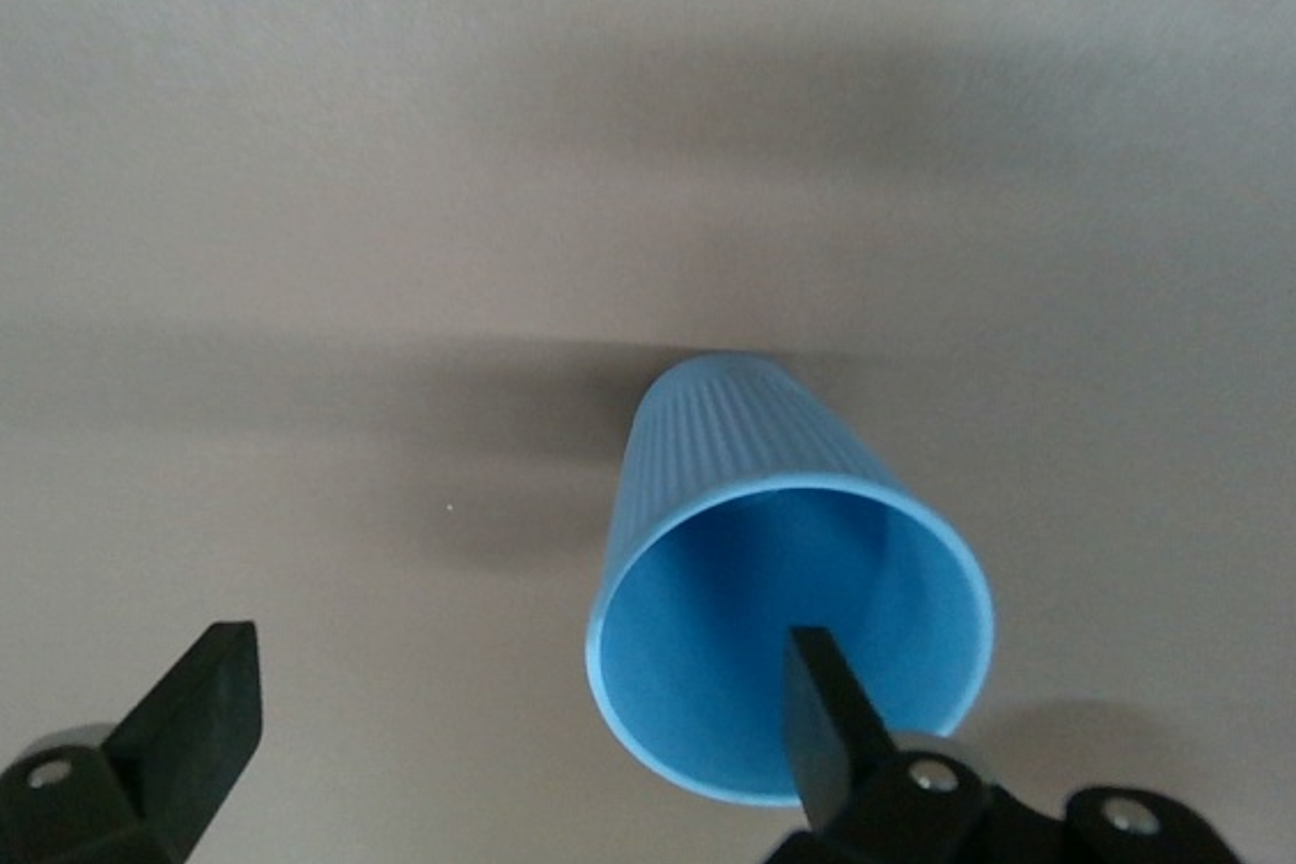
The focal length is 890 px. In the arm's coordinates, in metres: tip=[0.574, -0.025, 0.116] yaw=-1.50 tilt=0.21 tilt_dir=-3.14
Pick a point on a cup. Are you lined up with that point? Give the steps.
Cup: at (760, 525)
Going straight down, the gripper lands at: (547, 429)
Error right in the picture ≈ 0.066 m
Error up in the picture ≈ -0.030 m
Picture right, in the arm's axes = (cos(yaw), sin(yaw)) = (cos(-1.50), sin(-1.50)) = (0.071, -0.997)
Picture up, in the arm's axes = (-sin(yaw), cos(yaw)) = (0.997, 0.071)
Move = error right × picture right + error up × picture up = 0.066 × (0.071, -0.997) + (-0.030) × (0.997, 0.071) = (-0.025, -0.068) m
Goal = tip + move = (0.574, -0.025) + (-0.025, -0.068) = (0.549, -0.093) m
Length of the move = √((-0.025)² + (-0.068)²) = 0.072 m
Lined up (within 0.02 m)? 0.072 ≥ 0.02, so no
